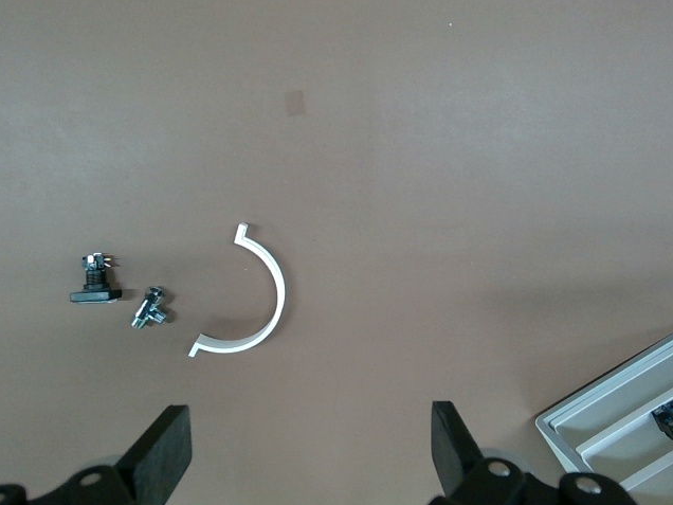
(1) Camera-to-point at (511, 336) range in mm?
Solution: 581 millimetres.
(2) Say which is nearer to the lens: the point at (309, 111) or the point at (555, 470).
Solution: The point at (309, 111).
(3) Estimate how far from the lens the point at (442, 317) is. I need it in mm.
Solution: 574 millimetres.
